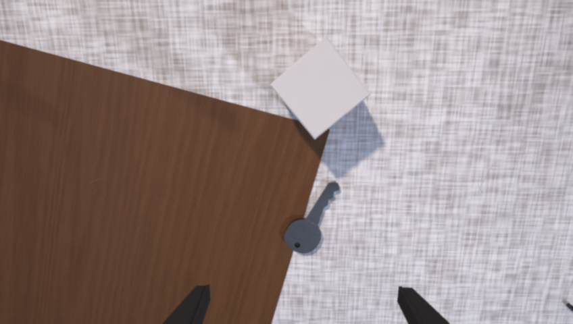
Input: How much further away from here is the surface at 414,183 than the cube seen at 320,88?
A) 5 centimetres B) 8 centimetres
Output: A)
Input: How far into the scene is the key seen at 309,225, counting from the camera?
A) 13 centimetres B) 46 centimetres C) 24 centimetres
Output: C)
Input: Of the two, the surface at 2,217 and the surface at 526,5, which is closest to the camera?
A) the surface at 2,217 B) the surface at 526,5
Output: B)
